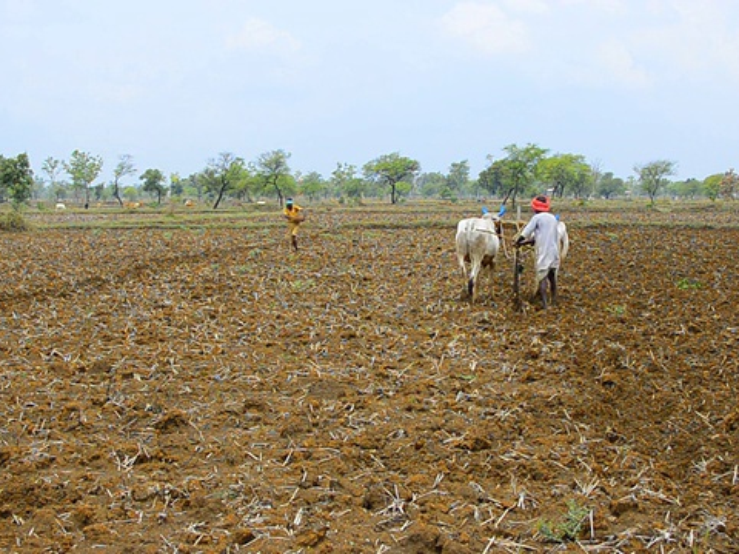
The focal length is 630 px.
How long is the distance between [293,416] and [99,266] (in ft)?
35.2

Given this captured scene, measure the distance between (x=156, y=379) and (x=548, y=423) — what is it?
402cm

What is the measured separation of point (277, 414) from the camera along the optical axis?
19.0ft

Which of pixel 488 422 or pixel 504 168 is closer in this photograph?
pixel 488 422

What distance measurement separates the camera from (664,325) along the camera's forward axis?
823 cm

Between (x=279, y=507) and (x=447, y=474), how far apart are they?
1.26m

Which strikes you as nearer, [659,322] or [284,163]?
[659,322]

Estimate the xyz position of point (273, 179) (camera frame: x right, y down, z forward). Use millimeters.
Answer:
(-9136, -9253, 59575)

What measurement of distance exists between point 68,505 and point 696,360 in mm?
6124

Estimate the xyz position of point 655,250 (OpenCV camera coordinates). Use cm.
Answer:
(700, -66, 1585)

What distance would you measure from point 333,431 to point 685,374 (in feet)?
11.9

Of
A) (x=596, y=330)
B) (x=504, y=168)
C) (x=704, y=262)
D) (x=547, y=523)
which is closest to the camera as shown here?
(x=547, y=523)

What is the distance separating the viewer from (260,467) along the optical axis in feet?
15.6

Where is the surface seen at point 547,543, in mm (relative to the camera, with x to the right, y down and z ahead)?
(1055, 1589, 3813)

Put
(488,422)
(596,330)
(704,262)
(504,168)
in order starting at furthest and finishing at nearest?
(504,168), (704,262), (596,330), (488,422)

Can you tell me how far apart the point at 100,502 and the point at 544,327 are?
6.13m

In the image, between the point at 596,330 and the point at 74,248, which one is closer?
the point at 596,330

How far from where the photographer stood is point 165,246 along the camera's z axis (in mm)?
18914

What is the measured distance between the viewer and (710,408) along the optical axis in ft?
18.4

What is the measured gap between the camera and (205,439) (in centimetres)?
527

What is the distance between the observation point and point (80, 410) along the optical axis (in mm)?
5852

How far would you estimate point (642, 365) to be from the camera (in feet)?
22.4

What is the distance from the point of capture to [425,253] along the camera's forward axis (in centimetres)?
1716
